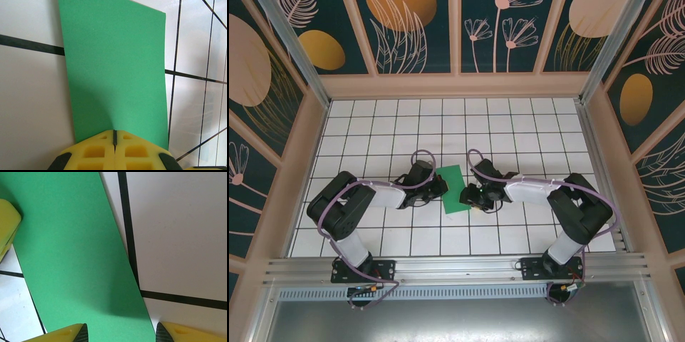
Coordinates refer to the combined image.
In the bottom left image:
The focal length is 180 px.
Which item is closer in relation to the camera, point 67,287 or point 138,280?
point 138,280

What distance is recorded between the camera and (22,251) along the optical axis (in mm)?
134

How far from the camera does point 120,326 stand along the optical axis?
4.09 inches

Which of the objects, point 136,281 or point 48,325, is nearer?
point 136,281

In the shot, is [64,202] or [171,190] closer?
[171,190]

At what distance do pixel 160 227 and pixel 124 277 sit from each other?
3.2 cm

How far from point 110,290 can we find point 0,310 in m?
0.165

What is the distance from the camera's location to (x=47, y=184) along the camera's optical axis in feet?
0.322

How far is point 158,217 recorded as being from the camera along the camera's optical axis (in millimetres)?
72

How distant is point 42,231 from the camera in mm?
114

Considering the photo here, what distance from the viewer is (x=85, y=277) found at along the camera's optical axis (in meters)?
0.106

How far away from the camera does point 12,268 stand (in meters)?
0.151

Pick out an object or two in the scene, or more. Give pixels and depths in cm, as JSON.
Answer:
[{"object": "sheet", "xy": [73, 259], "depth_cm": 10.7}]

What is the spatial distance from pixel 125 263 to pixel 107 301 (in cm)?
2.9

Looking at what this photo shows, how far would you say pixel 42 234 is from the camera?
11.5cm

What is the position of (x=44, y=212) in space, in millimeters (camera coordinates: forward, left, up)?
(107, 40, 26)

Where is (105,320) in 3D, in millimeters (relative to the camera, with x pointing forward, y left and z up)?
(109, 5, -40)
